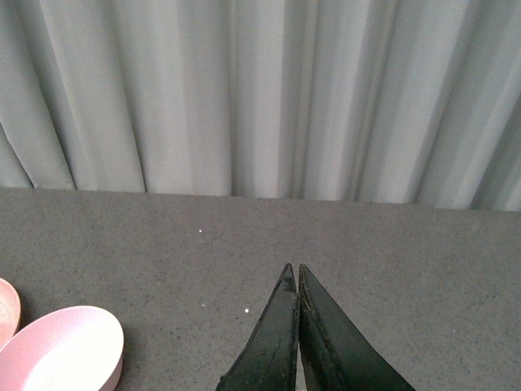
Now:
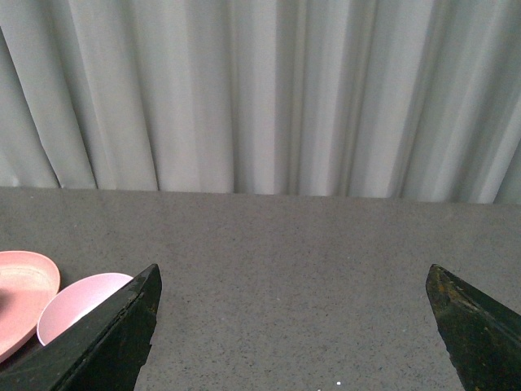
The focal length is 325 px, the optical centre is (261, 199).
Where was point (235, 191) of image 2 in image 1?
[233, 194]
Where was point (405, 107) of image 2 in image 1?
[431, 101]
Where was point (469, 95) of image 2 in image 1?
[506, 89]
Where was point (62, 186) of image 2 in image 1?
[35, 185]
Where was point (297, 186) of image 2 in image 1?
[302, 188]
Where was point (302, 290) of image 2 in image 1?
hidden
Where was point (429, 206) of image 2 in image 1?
[451, 214]
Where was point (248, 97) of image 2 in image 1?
[249, 87]
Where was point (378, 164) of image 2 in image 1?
[395, 165]
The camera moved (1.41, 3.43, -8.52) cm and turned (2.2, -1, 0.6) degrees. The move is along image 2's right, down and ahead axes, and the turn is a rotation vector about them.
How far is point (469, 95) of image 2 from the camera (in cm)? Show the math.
In image 1: (506, 89)
Lens distortion: small
With the camera's turn undone = (506, 89) rotated by (-2.2, 1, -0.6) degrees = (511, 99)
Shift in x = 511 - 469 = 42 px
Pixels from centre = 511 - 261 = 250 px
Depth = (focal length × move right - pixels from centre × move ahead) / shift = (325 × 1.41 - 250 × (-8.52)) / 42 = (458.25 - (-2130)) / 42 = 2588.25 / 42 = 61.6 cm
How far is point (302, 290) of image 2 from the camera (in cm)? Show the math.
In image 1: hidden, so can't triangulate
Depth ≈ 48.6 cm
